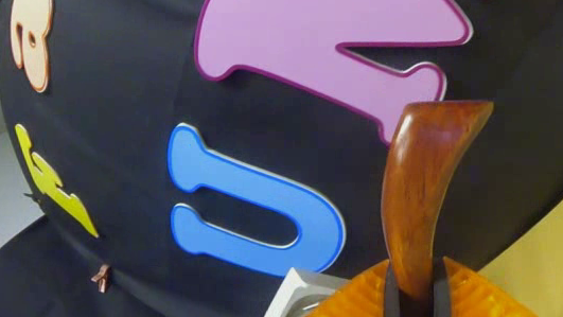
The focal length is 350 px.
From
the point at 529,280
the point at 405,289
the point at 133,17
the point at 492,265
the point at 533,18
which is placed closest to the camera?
the point at 405,289

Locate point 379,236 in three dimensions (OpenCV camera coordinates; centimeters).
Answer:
(14.3, 14.1, 49.7)

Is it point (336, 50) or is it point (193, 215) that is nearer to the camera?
point (336, 50)

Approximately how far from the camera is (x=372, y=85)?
1.125ft

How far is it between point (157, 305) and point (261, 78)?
0.86 m

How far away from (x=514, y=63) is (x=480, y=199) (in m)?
0.24

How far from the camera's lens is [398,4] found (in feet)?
0.93

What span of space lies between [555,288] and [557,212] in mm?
173

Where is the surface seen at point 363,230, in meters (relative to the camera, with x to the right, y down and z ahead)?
(0.117, 0.125, 0.490)

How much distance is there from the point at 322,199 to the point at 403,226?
356mm

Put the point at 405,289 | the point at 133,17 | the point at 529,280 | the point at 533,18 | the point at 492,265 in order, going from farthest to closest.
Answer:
the point at 492,265, the point at 529,280, the point at 133,17, the point at 533,18, the point at 405,289

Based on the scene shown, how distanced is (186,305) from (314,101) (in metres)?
0.75

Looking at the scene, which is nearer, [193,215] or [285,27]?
[285,27]

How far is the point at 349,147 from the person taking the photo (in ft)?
1.32

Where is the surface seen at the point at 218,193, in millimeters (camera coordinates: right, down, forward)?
(-96, 59, 499)

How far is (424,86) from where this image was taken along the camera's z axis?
1.079 feet

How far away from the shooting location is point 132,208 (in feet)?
1.98

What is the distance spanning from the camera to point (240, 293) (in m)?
0.69

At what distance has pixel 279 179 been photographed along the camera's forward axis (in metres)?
0.45

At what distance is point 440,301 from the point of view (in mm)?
97

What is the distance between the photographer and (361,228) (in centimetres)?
48.8

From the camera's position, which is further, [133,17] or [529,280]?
[529,280]

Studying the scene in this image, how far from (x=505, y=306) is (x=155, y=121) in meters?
0.47
